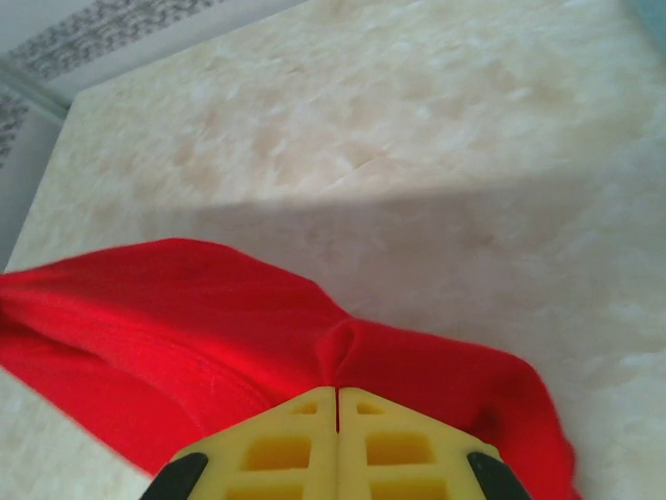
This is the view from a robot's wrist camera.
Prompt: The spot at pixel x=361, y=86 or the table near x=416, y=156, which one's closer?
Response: the table near x=416, y=156

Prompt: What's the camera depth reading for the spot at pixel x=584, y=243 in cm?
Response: 27 cm

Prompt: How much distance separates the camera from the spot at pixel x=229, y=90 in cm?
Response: 52 cm

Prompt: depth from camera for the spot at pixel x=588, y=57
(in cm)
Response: 32 cm

